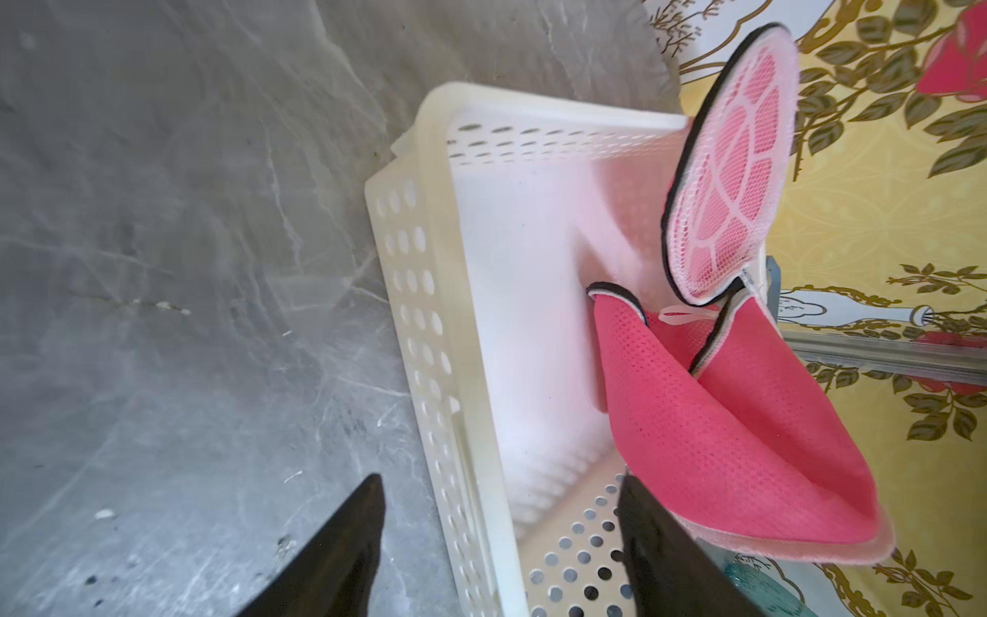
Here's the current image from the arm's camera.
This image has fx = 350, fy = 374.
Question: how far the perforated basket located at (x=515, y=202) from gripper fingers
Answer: 6.6 inches

